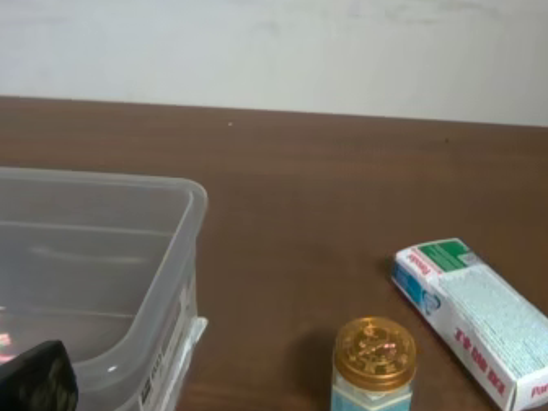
Input: How far ahead along the tool axis is the gold-lidded Tiger Balm jar at [374, 354] from the TCP? [centimeters] Roughly is fine. Write numbers in words.
Output: Twelve centimetres
Input: Would lining up on the gold-lidded Tiger Balm jar at [374, 354] mean heading right? Reply YES or NO.
Output: YES
